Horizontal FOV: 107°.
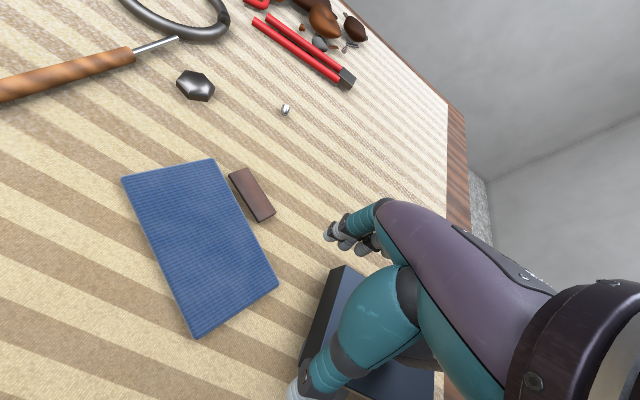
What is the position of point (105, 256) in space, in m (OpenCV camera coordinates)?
(-0.238, 0.063, 0.266)

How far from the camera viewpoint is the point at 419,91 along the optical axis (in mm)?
936

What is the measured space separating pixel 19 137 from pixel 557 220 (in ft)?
9.196

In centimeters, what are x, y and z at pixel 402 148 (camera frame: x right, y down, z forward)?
(23.8, -14.9, 69.1)

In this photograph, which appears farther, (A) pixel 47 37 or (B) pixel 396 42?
(B) pixel 396 42

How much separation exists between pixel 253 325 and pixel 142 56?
452 millimetres

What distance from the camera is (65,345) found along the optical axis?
22.6cm

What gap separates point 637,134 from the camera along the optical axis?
5.940 feet

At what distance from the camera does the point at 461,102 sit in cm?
223.5

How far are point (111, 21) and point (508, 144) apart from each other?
2.978 metres

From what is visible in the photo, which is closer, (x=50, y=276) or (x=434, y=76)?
(x=50, y=276)

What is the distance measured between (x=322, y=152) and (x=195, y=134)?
0.243 meters

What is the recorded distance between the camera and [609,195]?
173.9cm

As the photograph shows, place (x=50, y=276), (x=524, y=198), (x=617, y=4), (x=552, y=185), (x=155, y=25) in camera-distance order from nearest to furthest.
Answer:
(x=50, y=276), (x=155, y=25), (x=617, y=4), (x=552, y=185), (x=524, y=198)

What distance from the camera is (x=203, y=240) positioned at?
312mm

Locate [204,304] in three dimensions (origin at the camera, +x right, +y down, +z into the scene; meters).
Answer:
(-0.137, 0.124, 0.284)

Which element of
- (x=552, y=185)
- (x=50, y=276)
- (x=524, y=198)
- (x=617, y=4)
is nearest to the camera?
(x=50, y=276)

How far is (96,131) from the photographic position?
312mm

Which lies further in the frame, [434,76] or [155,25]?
[434,76]

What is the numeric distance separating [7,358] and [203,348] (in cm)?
15.6

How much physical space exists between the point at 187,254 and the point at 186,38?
401 mm

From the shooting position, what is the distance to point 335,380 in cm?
11.4

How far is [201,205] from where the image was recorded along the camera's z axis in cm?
32.9
